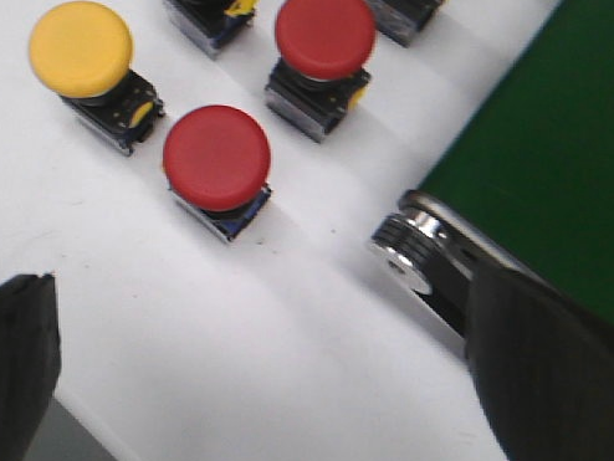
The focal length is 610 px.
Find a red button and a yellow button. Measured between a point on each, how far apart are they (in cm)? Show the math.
Red button: pixel (326, 24), depth: about 22.7 cm
Yellow button: pixel (80, 42), depth: about 22.4 cm
Difference in the image plane: about 9.1 cm
Depth difference = 22.7 - 22.4 = 0.3 cm
Distance = sqrt(difference in the image plane^2 + depth difference^2) = sqrt(9.1^2 + 0.3^2) = 9.1 cm
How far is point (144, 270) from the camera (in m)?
0.276
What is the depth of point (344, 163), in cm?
29.0
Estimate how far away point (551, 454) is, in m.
0.081
